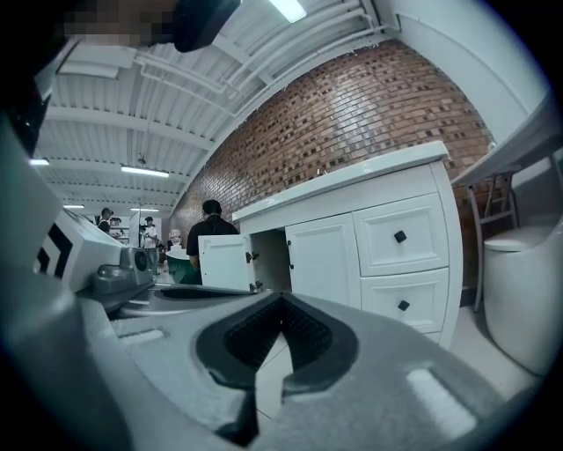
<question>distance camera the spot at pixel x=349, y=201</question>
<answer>About 0.422 m.</answer>
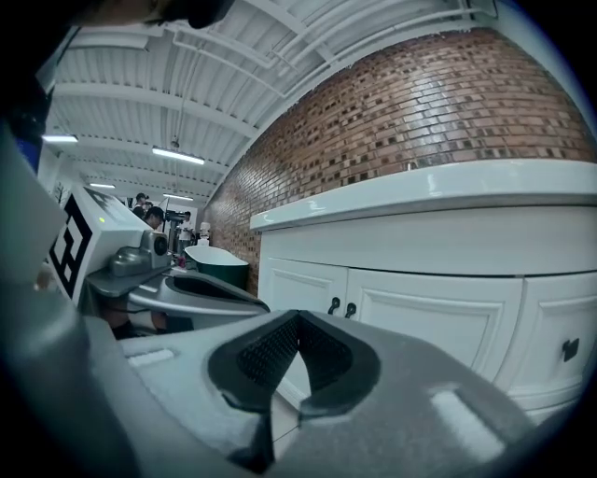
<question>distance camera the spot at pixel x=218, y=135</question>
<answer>About 2.165 m.</answer>
